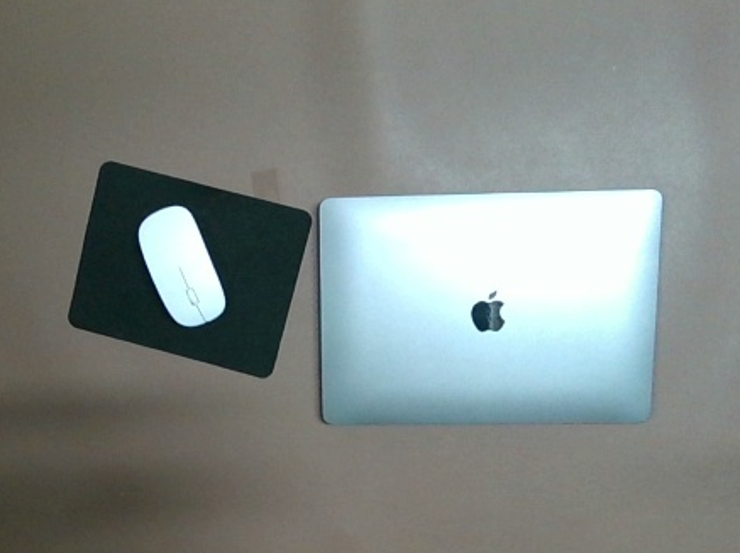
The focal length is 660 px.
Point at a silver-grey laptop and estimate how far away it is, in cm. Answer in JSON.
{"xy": [497, 306], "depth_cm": 59.5}
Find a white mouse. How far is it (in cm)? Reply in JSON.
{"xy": [168, 235], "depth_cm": 59.9}
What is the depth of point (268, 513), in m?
0.65
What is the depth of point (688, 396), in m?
0.60
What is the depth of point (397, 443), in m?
0.63
